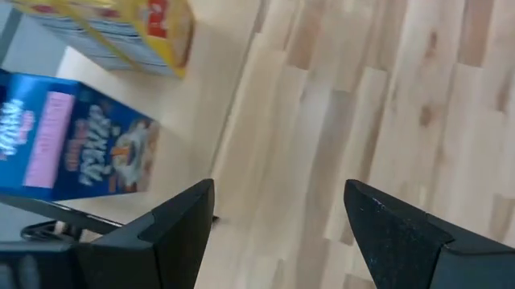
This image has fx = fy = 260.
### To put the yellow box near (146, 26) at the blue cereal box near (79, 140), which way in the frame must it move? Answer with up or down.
down

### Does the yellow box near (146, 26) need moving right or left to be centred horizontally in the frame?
right

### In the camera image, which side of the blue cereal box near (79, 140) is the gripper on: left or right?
right

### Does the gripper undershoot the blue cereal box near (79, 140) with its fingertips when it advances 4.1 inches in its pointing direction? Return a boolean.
false

